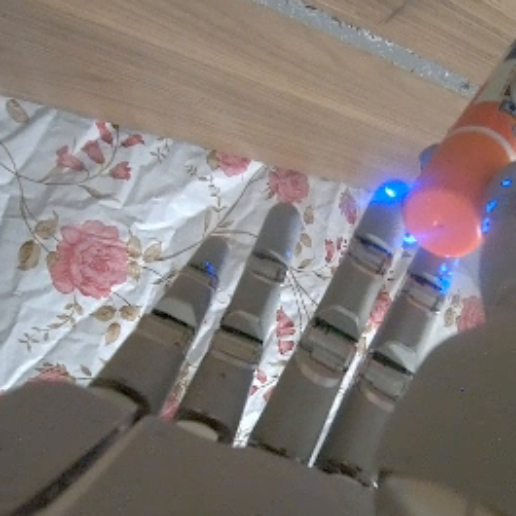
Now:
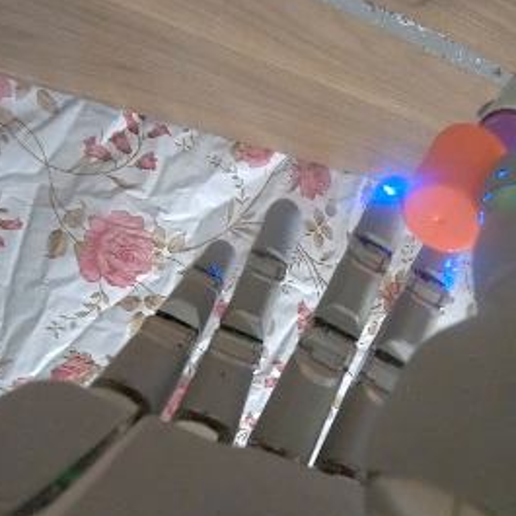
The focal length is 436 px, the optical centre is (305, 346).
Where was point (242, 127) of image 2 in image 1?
[217, 136]
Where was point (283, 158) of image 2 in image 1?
[260, 166]
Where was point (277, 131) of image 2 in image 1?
[252, 140]
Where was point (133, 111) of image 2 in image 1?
[106, 121]
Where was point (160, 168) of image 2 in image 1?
[135, 177]
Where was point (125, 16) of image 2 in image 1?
[92, 29]
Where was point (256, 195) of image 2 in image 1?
[233, 203]
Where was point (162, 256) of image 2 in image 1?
[138, 265]
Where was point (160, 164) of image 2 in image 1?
[135, 173]
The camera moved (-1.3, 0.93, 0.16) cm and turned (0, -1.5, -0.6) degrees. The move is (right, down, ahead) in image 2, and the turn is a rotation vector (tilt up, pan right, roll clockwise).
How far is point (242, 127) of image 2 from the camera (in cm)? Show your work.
Match in image 1: (217, 136)
Lens distortion: small, but non-square pixels can throw off triangulation
Depth by eye ≈ 50.6 cm
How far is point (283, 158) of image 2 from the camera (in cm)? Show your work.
Match in image 1: (260, 166)
Lens distortion: small, but non-square pixels can throw off triangulation
Depth by eye ≈ 58.2 cm
